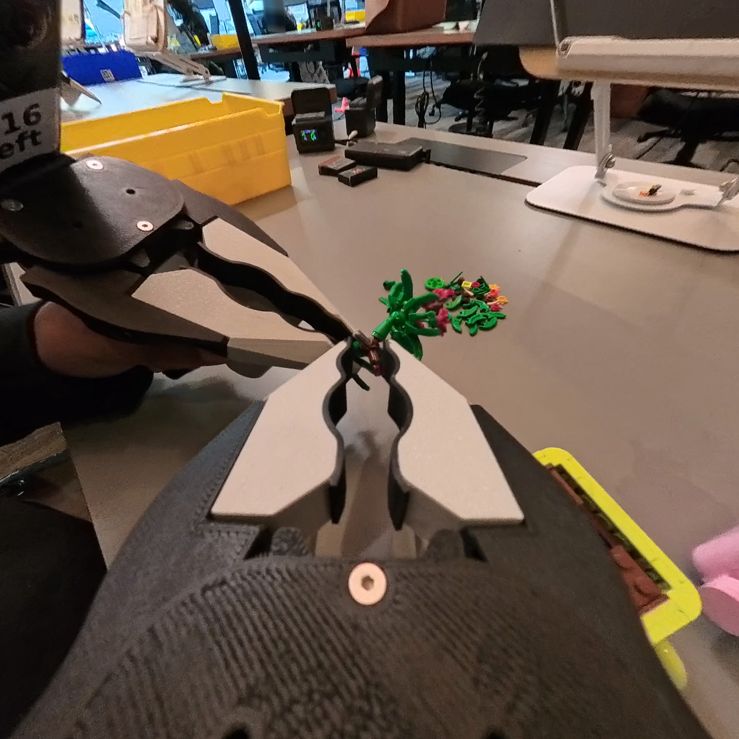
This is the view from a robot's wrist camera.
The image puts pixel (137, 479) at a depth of 191 mm.
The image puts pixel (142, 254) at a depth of 134 mm.
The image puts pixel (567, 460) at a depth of 135 mm.
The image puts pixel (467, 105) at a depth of 1820 mm.
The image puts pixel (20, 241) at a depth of 114 mm.
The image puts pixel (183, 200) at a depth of 152 mm.
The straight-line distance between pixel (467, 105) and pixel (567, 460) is 2367 mm.
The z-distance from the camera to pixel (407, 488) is 70 mm.
